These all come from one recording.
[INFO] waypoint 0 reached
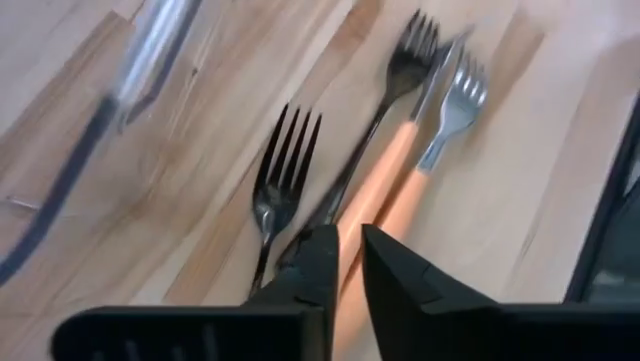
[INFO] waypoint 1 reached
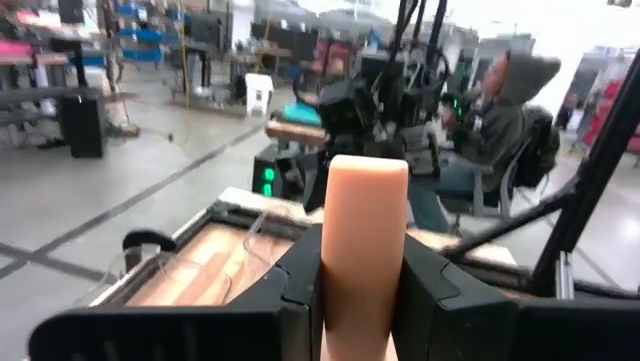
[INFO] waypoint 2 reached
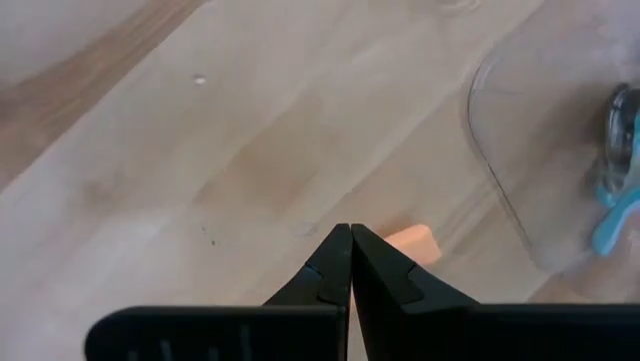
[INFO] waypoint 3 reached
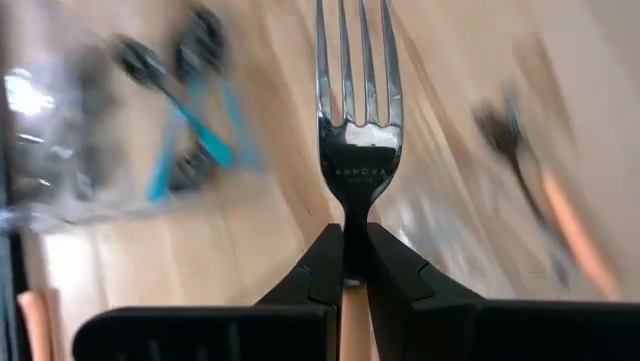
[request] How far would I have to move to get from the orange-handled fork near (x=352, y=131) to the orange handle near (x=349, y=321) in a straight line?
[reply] Around 241 mm
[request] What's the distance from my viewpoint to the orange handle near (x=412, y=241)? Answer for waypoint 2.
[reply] Around 143 mm
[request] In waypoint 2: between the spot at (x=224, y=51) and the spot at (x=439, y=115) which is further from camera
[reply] The spot at (x=439, y=115)
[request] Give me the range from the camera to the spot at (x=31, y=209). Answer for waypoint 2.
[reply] Around 105 mm
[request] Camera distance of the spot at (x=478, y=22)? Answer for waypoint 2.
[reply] Around 132 mm
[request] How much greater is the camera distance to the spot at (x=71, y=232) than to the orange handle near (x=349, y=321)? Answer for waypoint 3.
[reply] Around 85 mm
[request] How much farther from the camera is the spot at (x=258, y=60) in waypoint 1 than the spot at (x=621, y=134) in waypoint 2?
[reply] 5046 mm
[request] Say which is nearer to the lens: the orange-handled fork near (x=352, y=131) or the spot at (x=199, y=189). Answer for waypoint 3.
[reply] The orange-handled fork near (x=352, y=131)
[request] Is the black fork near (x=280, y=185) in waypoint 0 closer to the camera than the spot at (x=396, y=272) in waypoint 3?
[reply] Nope
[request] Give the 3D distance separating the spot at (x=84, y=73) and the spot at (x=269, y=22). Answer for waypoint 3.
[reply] Around 253 mm
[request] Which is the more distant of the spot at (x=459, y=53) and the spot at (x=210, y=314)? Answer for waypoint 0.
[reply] The spot at (x=459, y=53)
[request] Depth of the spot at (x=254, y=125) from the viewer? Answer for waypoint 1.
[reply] Around 5042 mm
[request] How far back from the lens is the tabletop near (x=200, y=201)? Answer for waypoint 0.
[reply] Around 154 mm
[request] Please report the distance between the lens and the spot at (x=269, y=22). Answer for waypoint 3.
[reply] Around 385 mm
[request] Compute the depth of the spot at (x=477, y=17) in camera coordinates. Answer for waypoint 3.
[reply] Around 343 mm
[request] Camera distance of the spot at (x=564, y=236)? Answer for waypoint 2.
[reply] Around 181 mm
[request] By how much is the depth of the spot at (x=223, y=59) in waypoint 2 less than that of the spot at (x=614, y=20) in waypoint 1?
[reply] 4107 mm
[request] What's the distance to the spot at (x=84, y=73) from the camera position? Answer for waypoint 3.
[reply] Around 417 mm
